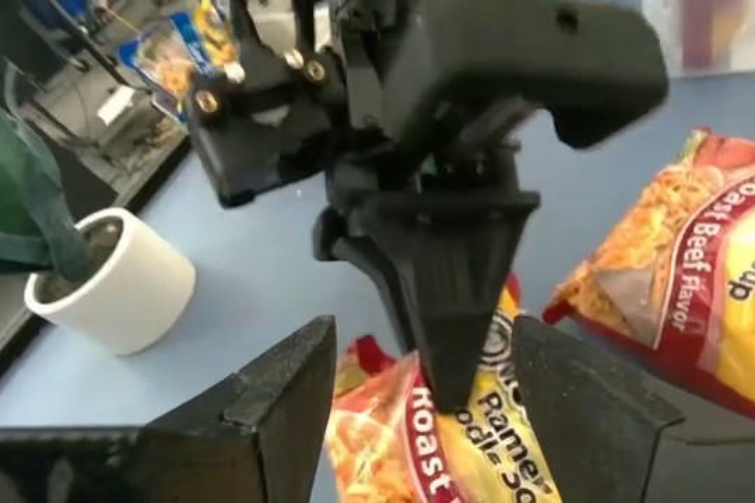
> How far must I push the gripper forward so the fingertips line up with the packet at pixel (698, 287)? Round it.
6cm
> Give the lateral move that would center the gripper on the packet at pixel (698, 287). Round it.
Right by 11cm
